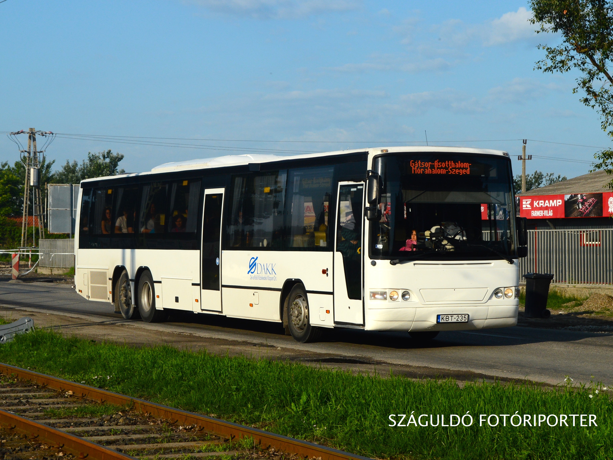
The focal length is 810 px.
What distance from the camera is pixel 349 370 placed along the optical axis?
31.7 ft

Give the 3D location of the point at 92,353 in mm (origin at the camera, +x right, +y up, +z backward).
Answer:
(-2984, -1725, -11366)

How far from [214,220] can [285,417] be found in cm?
924

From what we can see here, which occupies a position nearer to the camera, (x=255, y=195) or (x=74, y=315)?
(x=255, y=195)

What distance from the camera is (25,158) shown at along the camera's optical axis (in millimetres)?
58461

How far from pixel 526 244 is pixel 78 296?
61.1 ft

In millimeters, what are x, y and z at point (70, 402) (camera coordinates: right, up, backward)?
(-2514, -1836, -8698)

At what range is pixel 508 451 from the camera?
570cm

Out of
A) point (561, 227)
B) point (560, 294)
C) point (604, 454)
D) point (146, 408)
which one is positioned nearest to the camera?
point (604, 454)

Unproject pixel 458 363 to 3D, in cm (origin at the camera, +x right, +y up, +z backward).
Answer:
(215, -189, -1149)

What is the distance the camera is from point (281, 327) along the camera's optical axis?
677 inches

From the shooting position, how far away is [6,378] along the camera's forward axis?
10544 millimetres

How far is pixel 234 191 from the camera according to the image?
15667 mm

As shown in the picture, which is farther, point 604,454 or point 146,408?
point 146,408

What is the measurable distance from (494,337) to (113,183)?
32.0 ft

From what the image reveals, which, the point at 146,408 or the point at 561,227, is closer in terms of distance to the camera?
the point at 146,408

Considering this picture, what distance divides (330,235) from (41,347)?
483cm

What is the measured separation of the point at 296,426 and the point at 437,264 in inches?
237

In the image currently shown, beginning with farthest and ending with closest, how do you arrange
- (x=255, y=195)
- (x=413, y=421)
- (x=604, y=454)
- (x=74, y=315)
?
(x=74, y=315) > (x=255, y=195) > (x=413, y=421) > (x=604, y=454)

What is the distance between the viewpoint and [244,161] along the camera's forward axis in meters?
15.9

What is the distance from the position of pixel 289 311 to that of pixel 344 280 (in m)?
1.81

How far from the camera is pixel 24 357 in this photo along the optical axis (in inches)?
470

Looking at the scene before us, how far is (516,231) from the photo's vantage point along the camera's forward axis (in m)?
13.0
